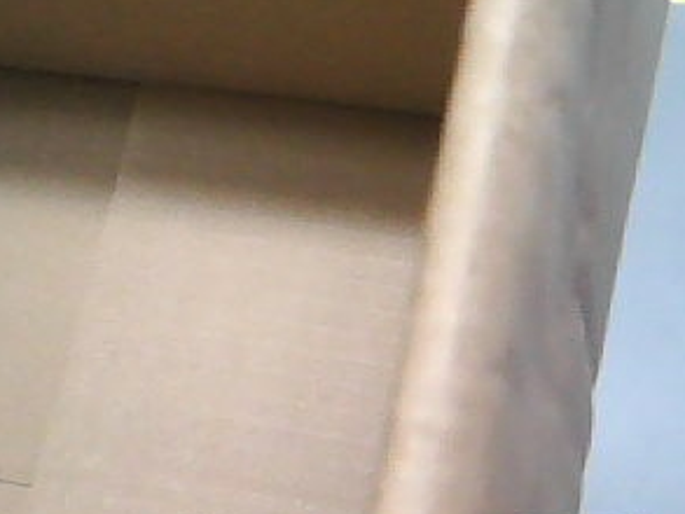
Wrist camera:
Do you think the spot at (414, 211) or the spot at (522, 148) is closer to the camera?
the spot at (522, 148)
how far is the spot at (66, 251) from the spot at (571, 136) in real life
approx. 9.3 in
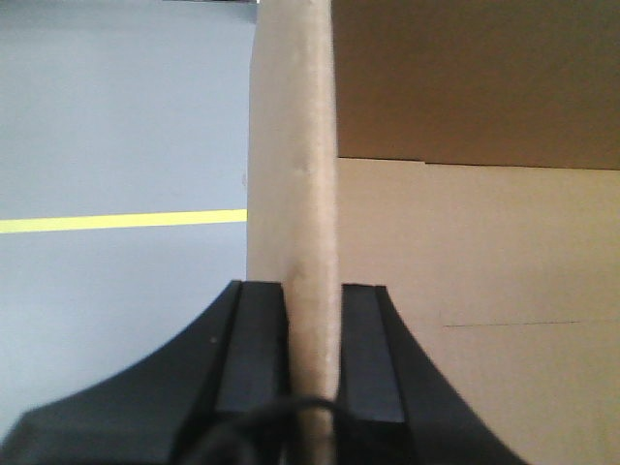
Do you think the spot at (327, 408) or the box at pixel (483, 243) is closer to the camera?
the spot at (327, 408)
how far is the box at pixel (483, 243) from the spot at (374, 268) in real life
approx. 3.5 in
